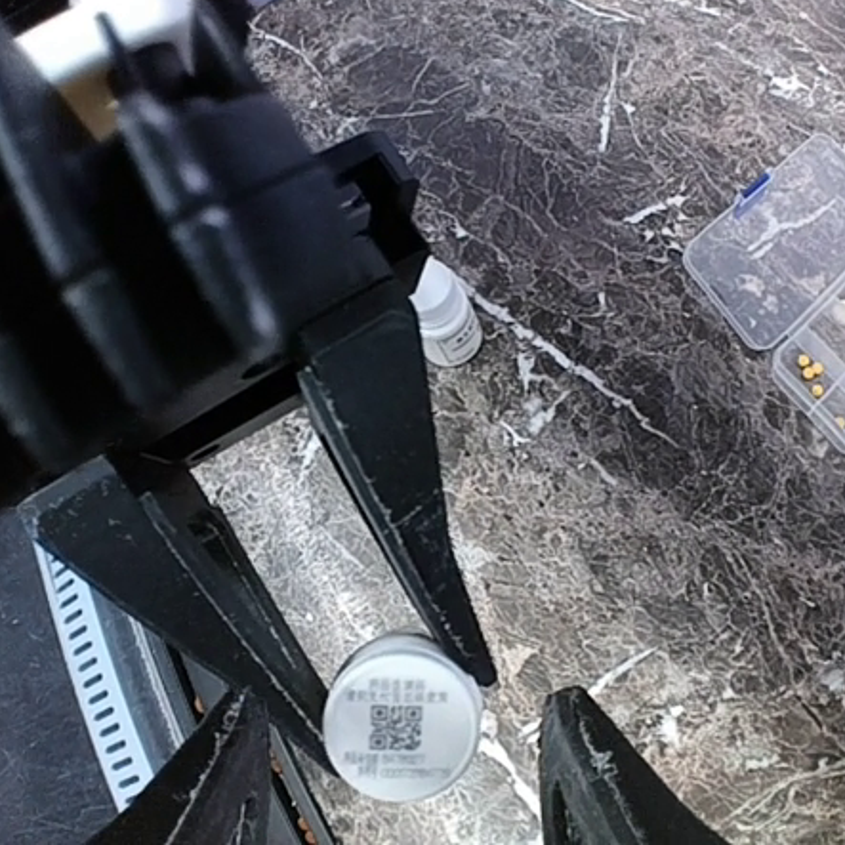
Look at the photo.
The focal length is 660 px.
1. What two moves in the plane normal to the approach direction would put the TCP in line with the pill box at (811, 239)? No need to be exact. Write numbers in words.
Right by twenty-two centimetres, up by three centimetres.
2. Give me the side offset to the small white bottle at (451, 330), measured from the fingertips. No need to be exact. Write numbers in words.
Right by two centimetres.
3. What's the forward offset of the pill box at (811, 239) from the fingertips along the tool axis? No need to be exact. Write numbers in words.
Twenty-five centimetres.
